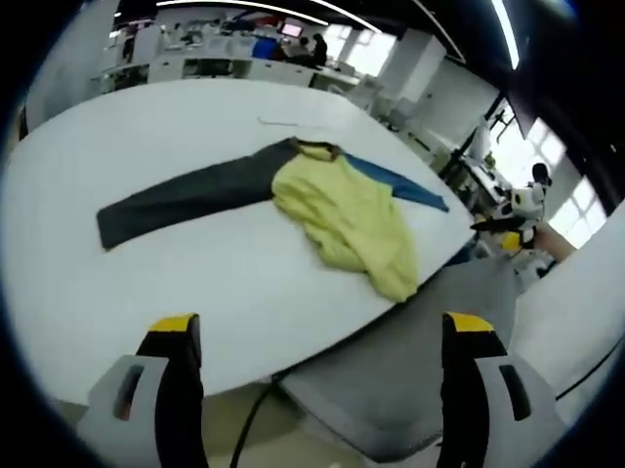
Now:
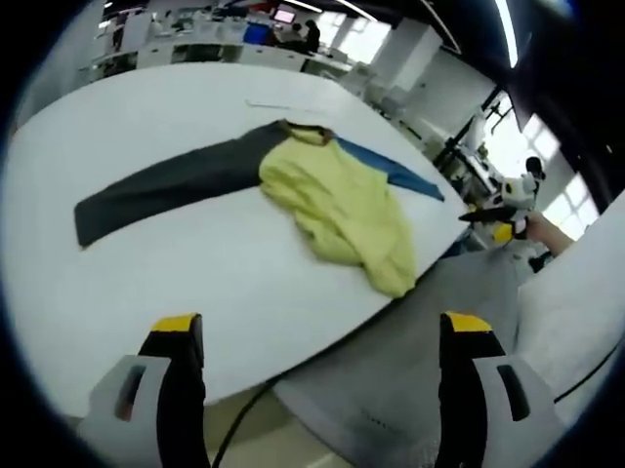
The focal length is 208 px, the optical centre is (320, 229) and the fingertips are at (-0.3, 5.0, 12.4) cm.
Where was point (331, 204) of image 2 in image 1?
[338, 216]
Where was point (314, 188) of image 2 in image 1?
[323, 202]
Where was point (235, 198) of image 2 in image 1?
[250, 210]
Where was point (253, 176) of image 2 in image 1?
[266, 192]
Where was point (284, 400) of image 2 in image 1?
[295, 394]
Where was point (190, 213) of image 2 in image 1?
[207, 223]
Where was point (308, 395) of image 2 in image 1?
[315, 389]
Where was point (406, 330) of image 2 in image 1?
[410, 332]
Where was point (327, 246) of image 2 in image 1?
[334, 255]
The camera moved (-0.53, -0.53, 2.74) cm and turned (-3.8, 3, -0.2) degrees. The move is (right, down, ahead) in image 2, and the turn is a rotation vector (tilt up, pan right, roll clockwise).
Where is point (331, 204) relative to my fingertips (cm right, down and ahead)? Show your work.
Match in image 1: (338, 216)
Lens distortion: small
With the camera's turn undone = (338, 216) rotated by (3.8, -3, 0.2) degrees = (327, 202)
Parallax in x = 327 - 331 = -4 px, too small to triangulate
Depth: about 33.3 cm
Right of the camera = (x - centre x) * depth / focal length = (331 - 320) * 33.3 / 208 = 1.8 cm
Down from the camera = (y - centre y) * depth / focal length = (204 - 229) * 33.3 / 208 = -4.0 cm
Offset = (right, down, depth) - fingertips = (1.8, -4.0, 33.3) - (-0.3, 5.0, 12.4) = (2.1, -9.0, 20.9) cm
Between the fingers? no
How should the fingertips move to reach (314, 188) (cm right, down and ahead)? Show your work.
Match in image 1: (323, 202)
Lens distortion: small
With the camera's turn undone = (323, 202) rotated by (3.8, -3, 0.2) degrees = (312, 188)
Parallax in x = 312 - 314 = -2 px, too small to triangulate
Depth: about 34.3 cm
Right of the camera = (x - centre x) * depth / focal length = (314 - 320) * 34.3 / 208 = -1.0 cm
Down from the camera = (y - centre y) * depth / focal length = (188 - 229) * 34.3 / 208 = -6.8 cm
Offset = (right, down, depth) - fingertips = (-1.0, -6.8, 34.3) - (-0.3, 5.0, 12.4) = (-0.7, -11.8, 21.9) cm
Between the fingers? no
